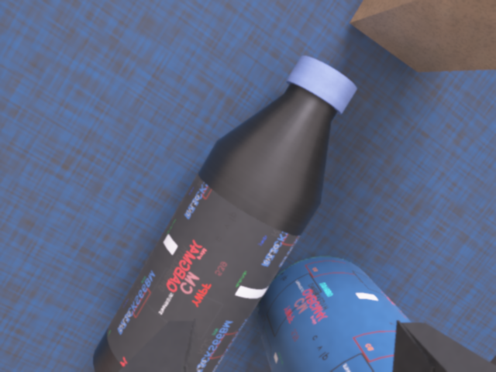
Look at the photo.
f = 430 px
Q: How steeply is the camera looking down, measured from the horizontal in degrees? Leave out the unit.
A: 74
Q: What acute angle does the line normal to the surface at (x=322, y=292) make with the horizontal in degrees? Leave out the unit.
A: 0
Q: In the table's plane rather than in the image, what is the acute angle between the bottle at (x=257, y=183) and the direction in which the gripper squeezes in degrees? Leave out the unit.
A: 60
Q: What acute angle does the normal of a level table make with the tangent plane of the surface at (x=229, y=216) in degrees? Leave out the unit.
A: 65
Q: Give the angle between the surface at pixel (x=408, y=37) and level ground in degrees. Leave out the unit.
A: 90
